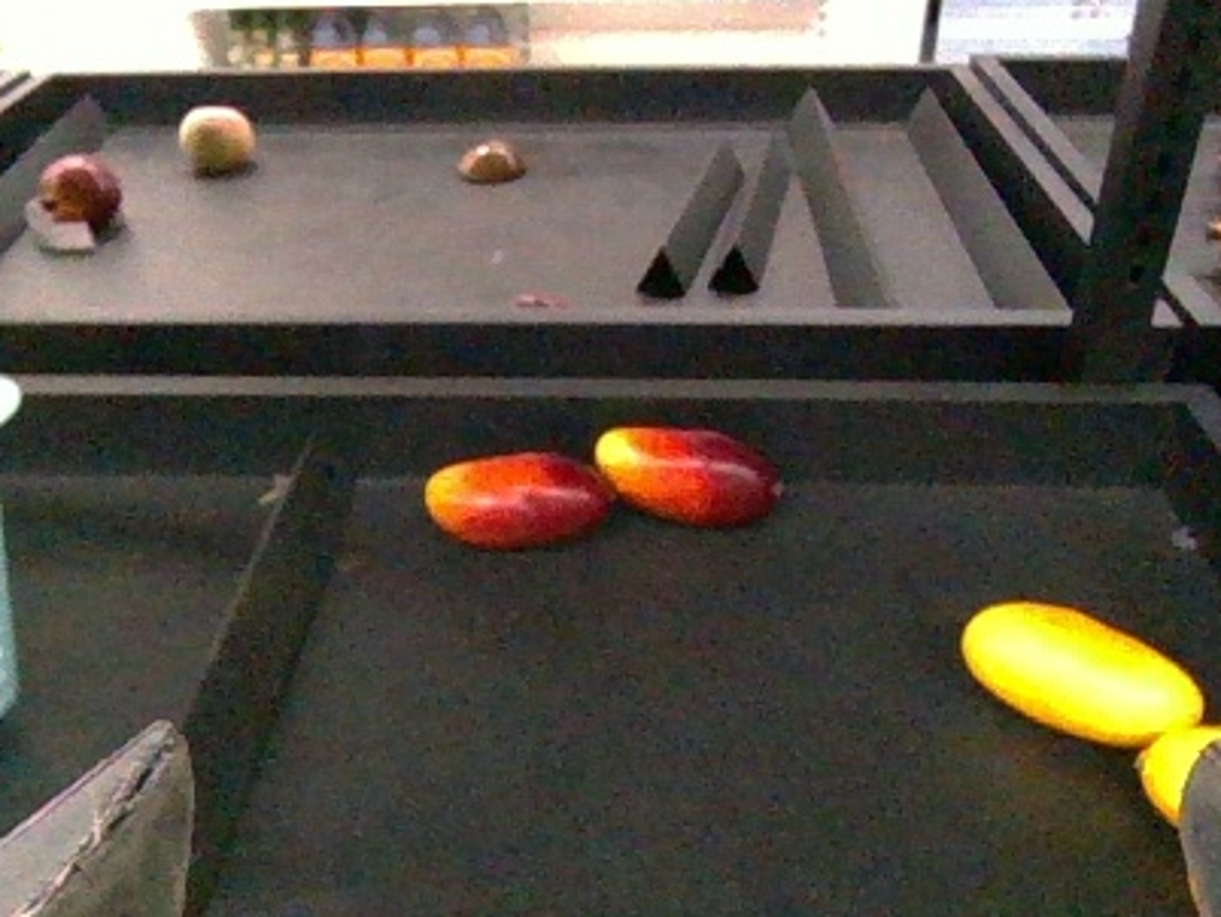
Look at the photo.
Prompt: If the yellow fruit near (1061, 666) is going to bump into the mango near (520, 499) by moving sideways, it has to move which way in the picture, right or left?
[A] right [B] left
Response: [B] left

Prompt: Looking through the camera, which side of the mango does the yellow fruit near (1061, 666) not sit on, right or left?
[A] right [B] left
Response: [B] left

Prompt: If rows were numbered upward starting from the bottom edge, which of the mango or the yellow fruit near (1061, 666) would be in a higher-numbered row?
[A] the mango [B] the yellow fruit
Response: [A] the mango

